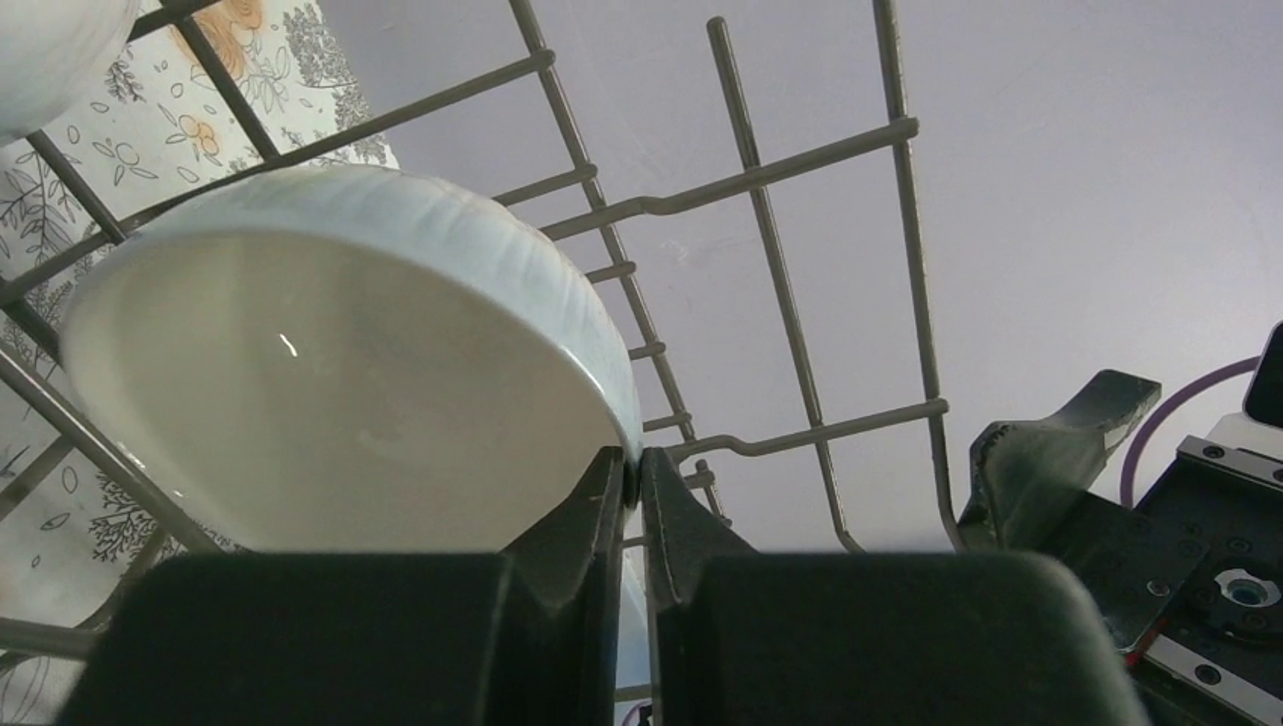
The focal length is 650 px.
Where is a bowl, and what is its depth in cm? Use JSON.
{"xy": [345, 354], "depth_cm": 18.7}
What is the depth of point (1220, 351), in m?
0.535
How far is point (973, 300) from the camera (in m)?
0.527
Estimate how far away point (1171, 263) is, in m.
0.500
